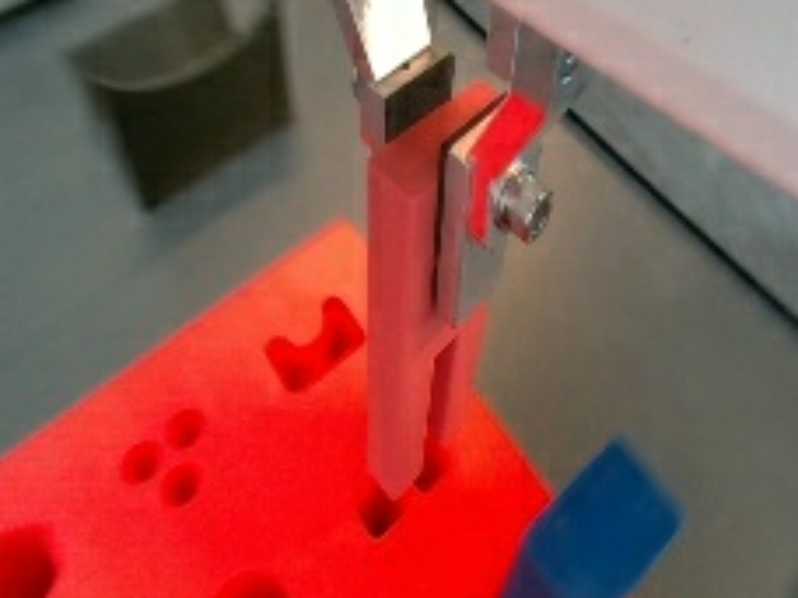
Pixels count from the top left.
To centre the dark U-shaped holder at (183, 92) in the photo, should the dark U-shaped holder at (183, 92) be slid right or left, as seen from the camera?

right

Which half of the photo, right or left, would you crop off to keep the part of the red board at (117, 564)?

right

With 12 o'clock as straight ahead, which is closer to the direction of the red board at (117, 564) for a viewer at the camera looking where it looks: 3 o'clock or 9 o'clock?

9 o'clock

